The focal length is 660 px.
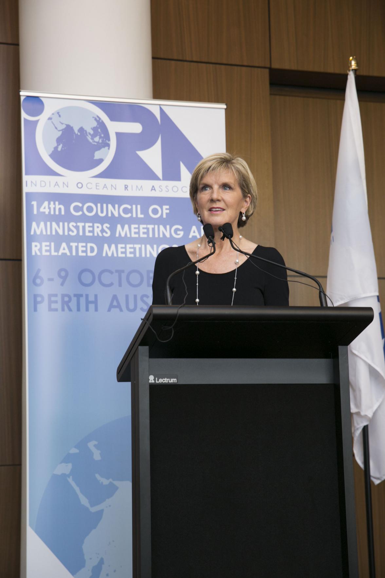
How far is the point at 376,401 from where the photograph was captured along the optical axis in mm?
3387

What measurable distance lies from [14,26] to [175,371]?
317 cm

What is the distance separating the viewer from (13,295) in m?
3.79

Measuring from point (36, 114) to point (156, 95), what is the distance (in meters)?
1.20

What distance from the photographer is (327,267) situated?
4.39m

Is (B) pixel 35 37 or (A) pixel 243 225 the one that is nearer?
(A) pixel 243 225

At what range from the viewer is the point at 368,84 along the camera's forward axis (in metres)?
4.64

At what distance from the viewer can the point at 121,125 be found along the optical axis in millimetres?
3232

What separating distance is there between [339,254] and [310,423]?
2115mm

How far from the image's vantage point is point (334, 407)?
1.64m

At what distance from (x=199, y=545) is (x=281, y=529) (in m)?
0.20

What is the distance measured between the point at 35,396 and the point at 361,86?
127 inches

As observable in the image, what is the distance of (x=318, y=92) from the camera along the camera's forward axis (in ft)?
15.1

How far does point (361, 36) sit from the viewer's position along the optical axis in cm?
451

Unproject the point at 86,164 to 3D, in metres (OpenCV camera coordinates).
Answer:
(-0.51, -0.60, 3.14)

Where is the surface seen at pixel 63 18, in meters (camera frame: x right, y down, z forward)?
(-0.68, -1.42, 3.46)

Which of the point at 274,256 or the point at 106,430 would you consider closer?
the point at 274,256

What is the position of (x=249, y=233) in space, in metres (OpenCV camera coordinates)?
(0.36, -0.35, 4.11)

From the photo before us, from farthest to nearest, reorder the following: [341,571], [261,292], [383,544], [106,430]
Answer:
[383,544] > [106,430] > [261,292] > [341,571]

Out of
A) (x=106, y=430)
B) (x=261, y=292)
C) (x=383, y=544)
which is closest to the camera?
(x=261, y=292)

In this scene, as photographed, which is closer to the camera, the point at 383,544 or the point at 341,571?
the point at 341,571

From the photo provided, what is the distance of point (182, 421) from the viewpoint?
1.58 metres

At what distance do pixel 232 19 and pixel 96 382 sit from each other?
8.66 feet
